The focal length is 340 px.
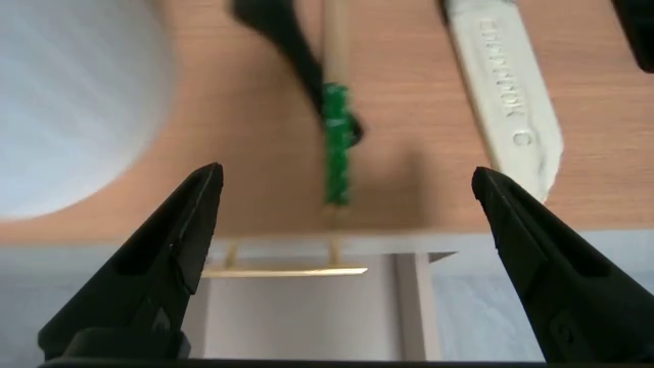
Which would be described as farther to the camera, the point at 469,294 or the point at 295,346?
the point at 469,294

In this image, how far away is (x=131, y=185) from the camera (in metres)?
0.190

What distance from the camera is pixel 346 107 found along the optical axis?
20.3 cm

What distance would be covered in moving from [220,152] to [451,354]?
86.4cm

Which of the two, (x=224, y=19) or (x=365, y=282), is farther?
(x=365, y=282)

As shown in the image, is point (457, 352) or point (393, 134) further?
point (457, 352)

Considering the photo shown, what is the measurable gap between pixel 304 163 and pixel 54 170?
125mm

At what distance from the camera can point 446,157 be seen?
0.192 meters

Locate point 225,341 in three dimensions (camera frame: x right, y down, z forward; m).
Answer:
(-0.167, 0.262, 0.555)

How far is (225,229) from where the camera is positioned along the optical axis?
180 millimetres

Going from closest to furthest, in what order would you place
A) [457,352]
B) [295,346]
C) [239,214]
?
1. [239,214]
2. [295,346]
3. [457,352]

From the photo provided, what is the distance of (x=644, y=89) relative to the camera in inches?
8.35

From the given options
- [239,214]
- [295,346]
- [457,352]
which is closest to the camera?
[239,214]

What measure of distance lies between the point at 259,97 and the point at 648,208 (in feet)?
0.758

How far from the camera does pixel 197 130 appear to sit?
202mm

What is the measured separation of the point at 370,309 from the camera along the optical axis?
1.833ft

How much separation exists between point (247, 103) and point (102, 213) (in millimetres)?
103

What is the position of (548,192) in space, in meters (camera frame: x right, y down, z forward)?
(0.123, 0.005, 0.184)

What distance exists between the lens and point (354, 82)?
0.216 meters

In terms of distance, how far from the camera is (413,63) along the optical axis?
0.219 meters

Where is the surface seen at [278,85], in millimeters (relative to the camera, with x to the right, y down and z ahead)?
(-30, -64, 214)

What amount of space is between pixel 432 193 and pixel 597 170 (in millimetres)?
98

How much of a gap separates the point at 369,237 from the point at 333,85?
9.7cm
